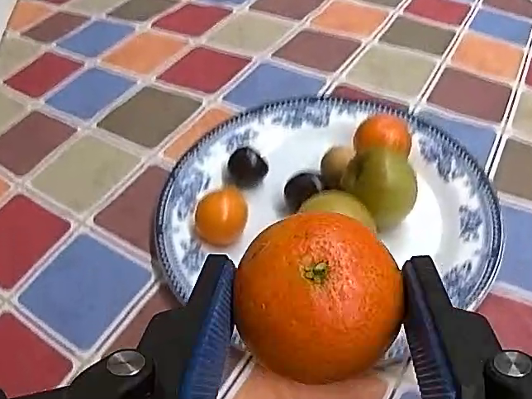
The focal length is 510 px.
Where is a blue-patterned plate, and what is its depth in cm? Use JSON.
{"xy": [454, 221], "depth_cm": 31.3}
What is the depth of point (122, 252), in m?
0.297
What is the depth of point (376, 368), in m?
0.245
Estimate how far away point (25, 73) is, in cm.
44.6
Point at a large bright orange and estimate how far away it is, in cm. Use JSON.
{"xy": [316, 292], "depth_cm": 10.2}
